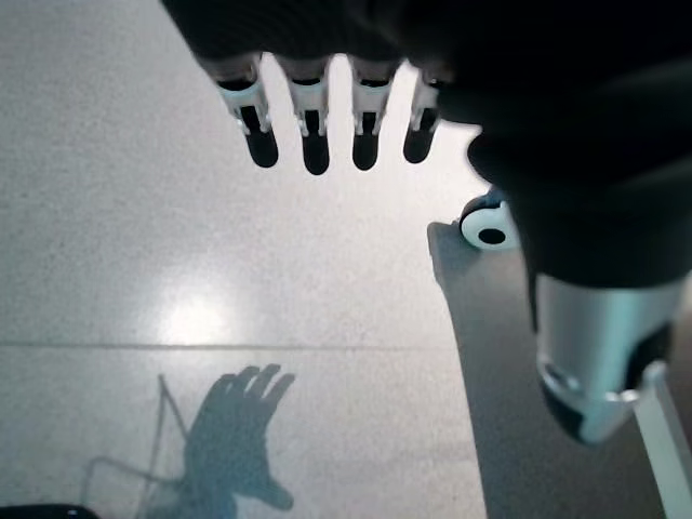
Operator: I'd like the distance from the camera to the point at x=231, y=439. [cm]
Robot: around 37.3 centimeters
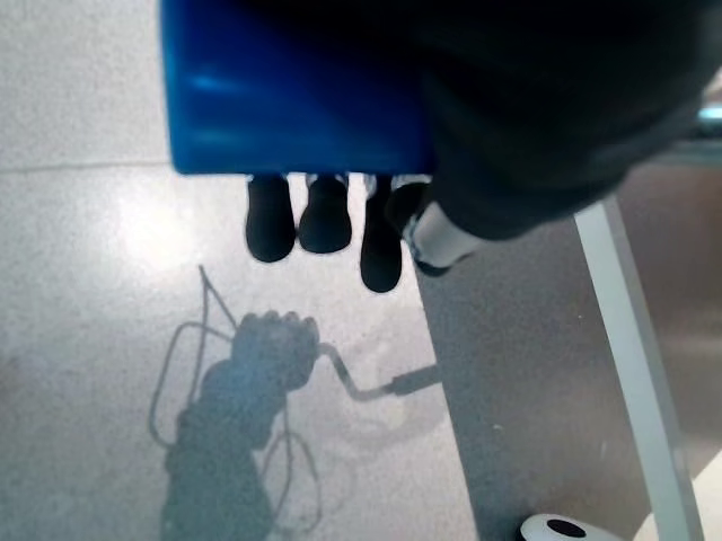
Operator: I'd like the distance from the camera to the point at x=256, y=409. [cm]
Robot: around 36.7 centimeters
